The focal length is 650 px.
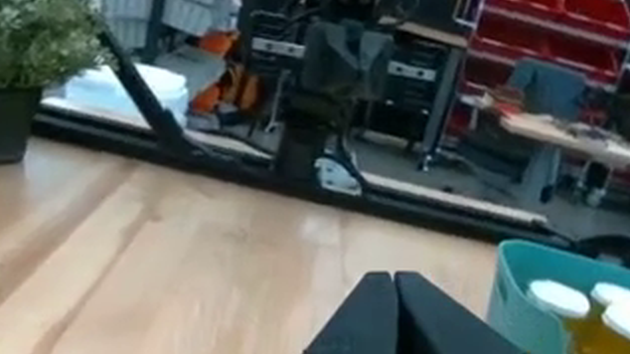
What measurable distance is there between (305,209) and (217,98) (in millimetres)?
2934

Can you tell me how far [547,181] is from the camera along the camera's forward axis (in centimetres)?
313.9

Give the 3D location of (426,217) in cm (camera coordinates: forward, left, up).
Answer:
(77.4, -13.4, -4.9)

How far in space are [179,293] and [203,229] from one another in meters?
0.126

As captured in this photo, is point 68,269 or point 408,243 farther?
point 408,243

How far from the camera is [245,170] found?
0.756m

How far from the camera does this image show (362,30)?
1.938 ft

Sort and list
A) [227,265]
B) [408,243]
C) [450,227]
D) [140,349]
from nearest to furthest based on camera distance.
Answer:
1. [140,349]
2. [227,265]
3. [408,243]
4. [450,227]

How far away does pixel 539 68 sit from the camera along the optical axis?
11.103 feet

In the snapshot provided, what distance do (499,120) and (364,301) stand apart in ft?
8.851

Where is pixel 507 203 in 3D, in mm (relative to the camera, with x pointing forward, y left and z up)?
(3287, -991, -139)

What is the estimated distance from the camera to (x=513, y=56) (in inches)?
177.11

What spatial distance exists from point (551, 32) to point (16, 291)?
4577 mm

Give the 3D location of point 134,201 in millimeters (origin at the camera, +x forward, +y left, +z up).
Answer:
(630, 176, -24)

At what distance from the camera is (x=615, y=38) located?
174.57 inches

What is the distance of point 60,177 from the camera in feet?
2.115

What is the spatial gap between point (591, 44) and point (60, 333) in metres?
4.682

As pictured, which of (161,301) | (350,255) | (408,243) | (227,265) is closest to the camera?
(161,301)

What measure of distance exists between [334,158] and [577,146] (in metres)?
1.960

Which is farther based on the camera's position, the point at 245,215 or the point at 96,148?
the point at 96,148

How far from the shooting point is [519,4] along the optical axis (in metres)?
4.474

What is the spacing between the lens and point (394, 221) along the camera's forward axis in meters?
0.769
